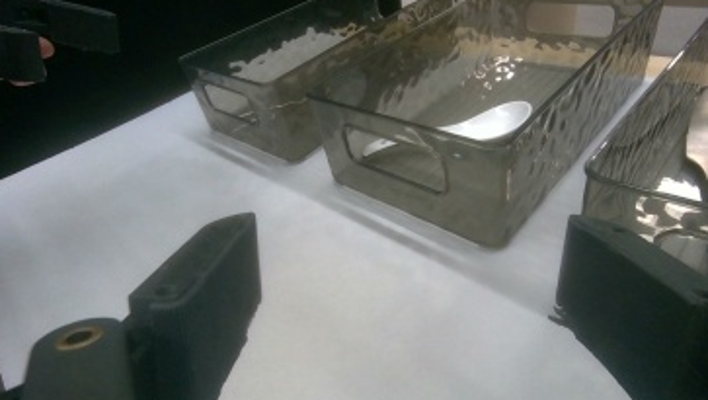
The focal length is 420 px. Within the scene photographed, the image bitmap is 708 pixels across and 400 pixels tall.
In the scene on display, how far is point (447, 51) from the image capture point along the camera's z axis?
1.306 ft

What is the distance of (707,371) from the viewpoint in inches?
2.44

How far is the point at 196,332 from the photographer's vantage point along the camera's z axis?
0.066 m

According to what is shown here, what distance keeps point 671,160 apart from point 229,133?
380 mm

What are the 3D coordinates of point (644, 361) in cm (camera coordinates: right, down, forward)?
(5.0, 2.8, 6.9)

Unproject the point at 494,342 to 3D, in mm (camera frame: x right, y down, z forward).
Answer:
(71, 72, 208)

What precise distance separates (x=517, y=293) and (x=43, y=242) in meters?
0.372

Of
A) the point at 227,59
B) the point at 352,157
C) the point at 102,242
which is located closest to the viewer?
the point at 352,157

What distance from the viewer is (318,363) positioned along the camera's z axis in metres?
0.219

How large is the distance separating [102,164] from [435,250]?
0.369 m

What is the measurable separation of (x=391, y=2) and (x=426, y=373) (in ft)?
1.528

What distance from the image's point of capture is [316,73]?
35.5 centimetres

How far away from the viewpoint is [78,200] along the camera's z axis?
1.323 ft

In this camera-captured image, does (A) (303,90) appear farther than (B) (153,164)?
No

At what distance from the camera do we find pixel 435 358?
8.20 inches

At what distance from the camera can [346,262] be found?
10.72 inches

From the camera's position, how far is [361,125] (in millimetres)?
270

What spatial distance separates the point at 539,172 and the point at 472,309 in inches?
3.66

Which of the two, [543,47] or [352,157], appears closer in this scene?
[352,157]

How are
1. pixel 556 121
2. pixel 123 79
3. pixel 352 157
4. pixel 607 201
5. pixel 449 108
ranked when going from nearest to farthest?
pixel 607 201 → pixel 556 121 → pixel 352 157 → pixel 449 108 → pixel 123 79

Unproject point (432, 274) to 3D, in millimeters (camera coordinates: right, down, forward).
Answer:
(47, 44, 250)

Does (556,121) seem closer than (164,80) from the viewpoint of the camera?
Yes

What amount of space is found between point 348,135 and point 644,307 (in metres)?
0.237
